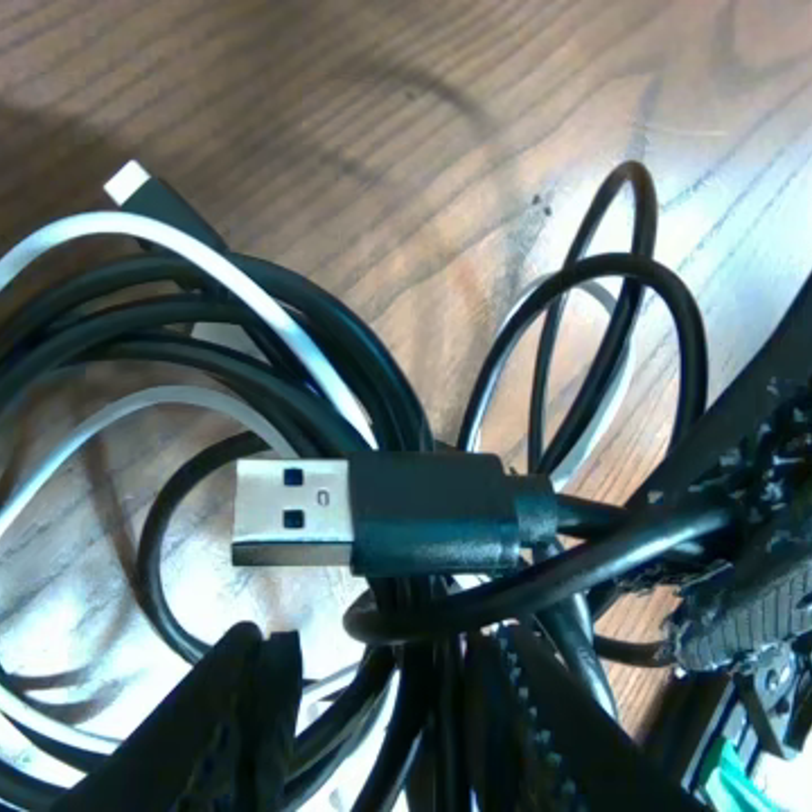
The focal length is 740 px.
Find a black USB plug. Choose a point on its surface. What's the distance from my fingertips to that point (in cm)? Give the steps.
Where the fingertips would meet: pixel (371, 666), depth ≈ 9.5 cm
Black USB plug: pixel (391, 515), depth ≈ 8.8 cm
Ahead = object depth - fingertip depth = 8.8 - 9.5 = -0.7 cm
Right of the fingertips ≈ 0.2 cm
Down from the fingertips ≈ -2.1 cm
Total distance = √(ahead² + right² + down²) = √((-0.7)² + 0.2² + (-2.1)²) = 2.2 cm
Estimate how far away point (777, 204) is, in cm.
35.3
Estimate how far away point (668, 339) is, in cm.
29.4
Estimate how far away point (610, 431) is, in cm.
27.0
